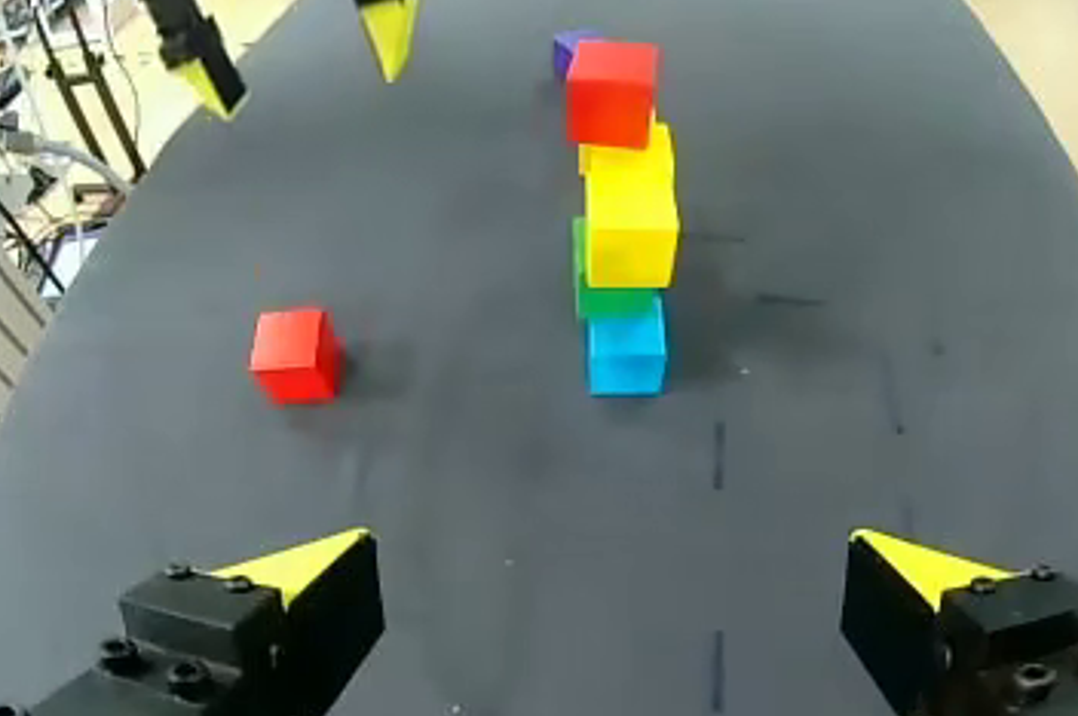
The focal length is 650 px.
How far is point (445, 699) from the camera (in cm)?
19.1
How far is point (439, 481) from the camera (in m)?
0.243
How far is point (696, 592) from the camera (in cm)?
22.3
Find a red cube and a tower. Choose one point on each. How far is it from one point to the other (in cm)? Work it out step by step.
Red cube: at (607, 90), depth ≈ 21.6 cm
Tower: at (626, 234), depth ≈ 21.4 cm
Gap across the image ≈ 5.2 cm
Depth gap = 21.6 − 21.4 = 0.2 cm
Straight-line distance = √(gap across the image² + depth gap²) = √(5.2² + 0.2²) = 5.2 cm
